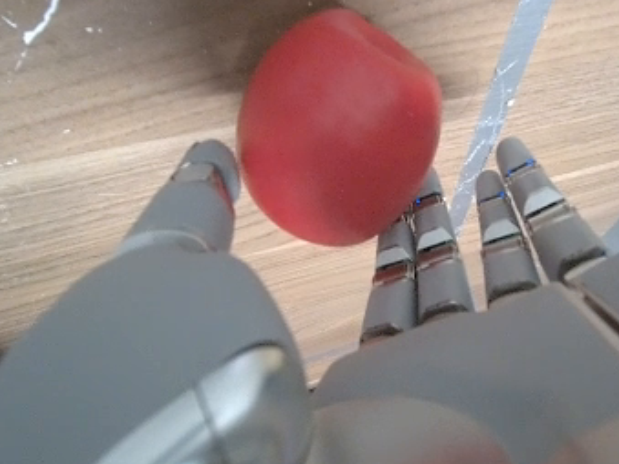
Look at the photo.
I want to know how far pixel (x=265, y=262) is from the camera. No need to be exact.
29 centimetres.
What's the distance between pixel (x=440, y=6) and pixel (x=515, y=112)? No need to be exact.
9 centimetres.
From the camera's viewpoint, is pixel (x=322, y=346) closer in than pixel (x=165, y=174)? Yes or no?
No.
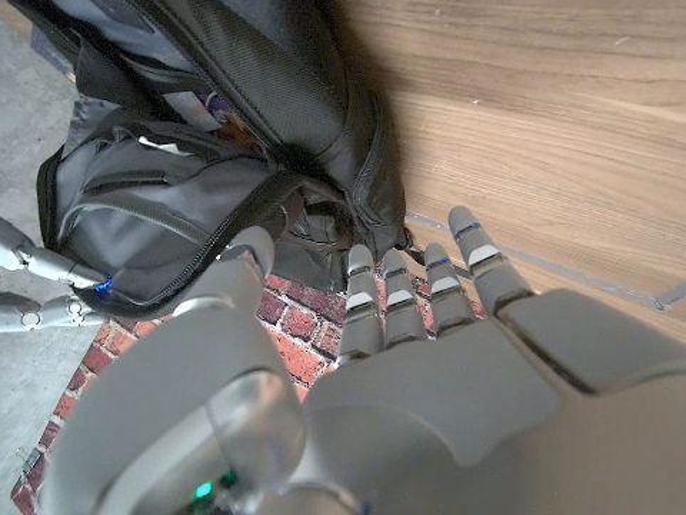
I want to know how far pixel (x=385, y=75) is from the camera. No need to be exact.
30 centimetres.
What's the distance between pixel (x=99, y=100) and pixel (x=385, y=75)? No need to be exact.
31 centimetres.
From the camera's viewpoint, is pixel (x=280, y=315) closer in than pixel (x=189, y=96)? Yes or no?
No.
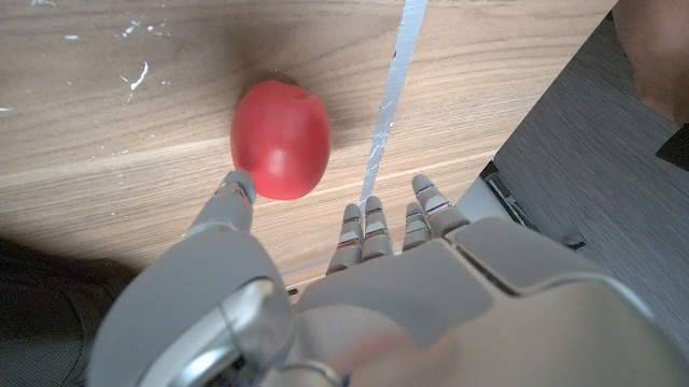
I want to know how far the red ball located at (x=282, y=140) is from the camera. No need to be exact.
15 centimetres.
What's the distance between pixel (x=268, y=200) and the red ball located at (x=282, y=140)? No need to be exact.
16 centimetres.
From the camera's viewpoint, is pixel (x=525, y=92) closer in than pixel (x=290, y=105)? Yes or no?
No.
